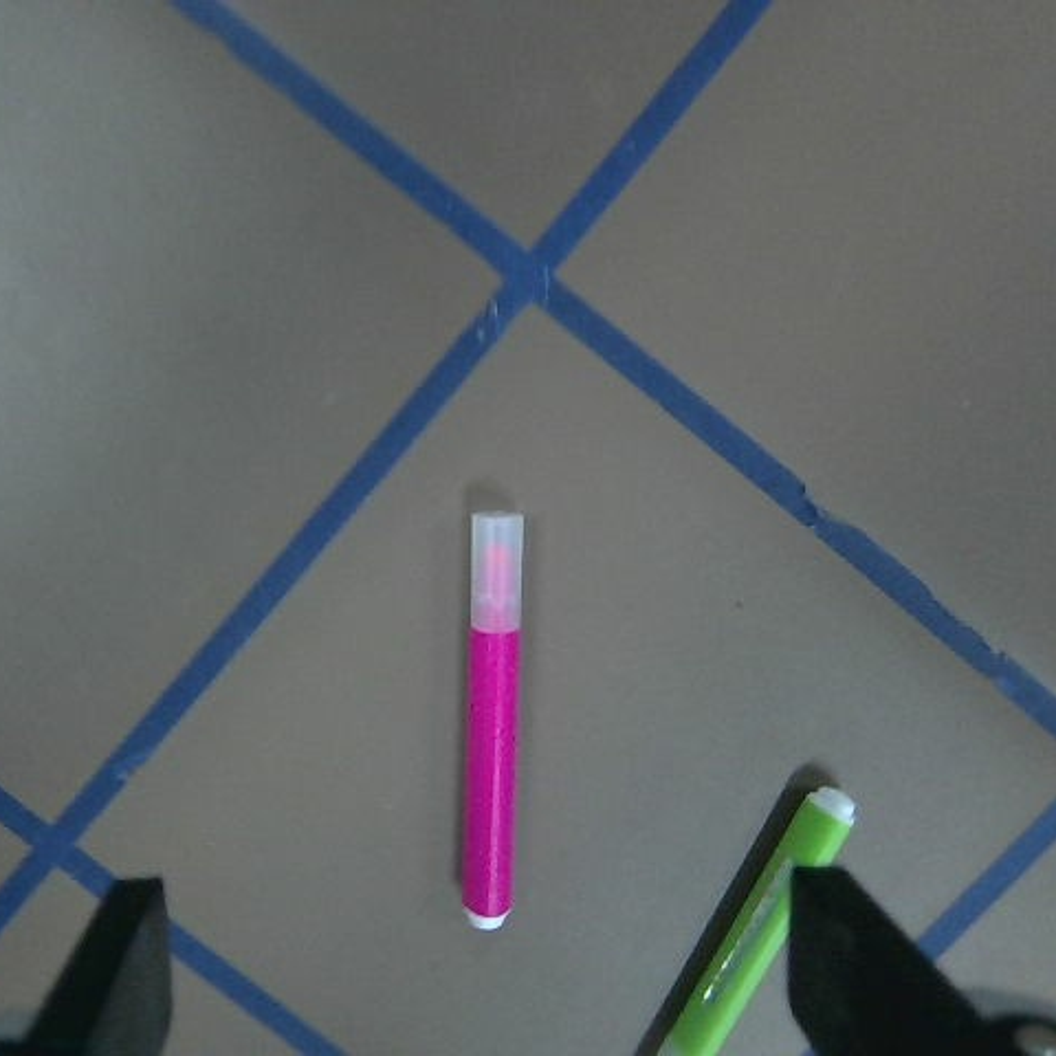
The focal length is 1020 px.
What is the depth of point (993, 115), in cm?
29.1
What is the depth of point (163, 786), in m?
0.331
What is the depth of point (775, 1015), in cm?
33.1
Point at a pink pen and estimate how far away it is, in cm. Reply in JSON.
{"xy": [496, 533], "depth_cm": 30.9}
